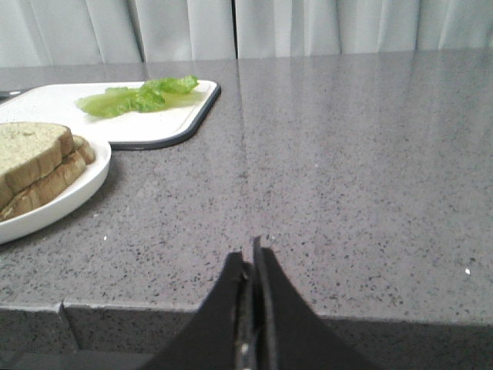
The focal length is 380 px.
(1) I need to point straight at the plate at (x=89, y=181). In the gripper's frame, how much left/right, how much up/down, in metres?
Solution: The alignment correction needed for the plate at (x=89, y=181) in the gripper's own frame is 0.121 meters left and 0.034 meters down.
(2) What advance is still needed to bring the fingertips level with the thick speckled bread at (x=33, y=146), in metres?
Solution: The remaining forward travel before the fingers are even with the thick speckled bread at (x=33, y=146) is 0.196 meters.
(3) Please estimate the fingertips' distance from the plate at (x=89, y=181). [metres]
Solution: The plate at (x=89, y=181) is located 0.211 meters from the end effector's fingertips.
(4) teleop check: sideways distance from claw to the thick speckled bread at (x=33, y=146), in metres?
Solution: Relative to the jaws, the side-to-side position of the thick speckled bread at (x=33, y=146) is 0.173 meters left.
